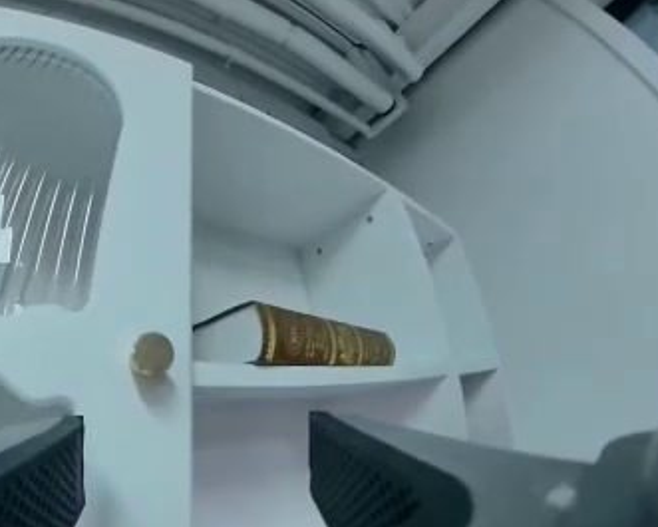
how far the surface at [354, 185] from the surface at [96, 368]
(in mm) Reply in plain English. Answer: 498 mm or so.
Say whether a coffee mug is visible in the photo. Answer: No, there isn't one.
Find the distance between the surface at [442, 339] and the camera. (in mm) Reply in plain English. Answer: The surface at [442, 339] sits about 468 mm away.
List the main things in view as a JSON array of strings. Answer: ["white cabinet", "cabinet door with a clear ribbed panel", "round knob", "brown book with gold decoration", "shelf", "overhead pipes", "wall", "dark gripper fingers"]
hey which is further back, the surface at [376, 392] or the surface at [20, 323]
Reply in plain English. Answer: The surface at [376, 392] is farther.
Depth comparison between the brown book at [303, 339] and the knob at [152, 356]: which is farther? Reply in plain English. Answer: Looks like the brown book.
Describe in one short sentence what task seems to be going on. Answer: The gripper seems to be reaching toward a white cabinet, perhaps to open or close its door or handle the book inside.
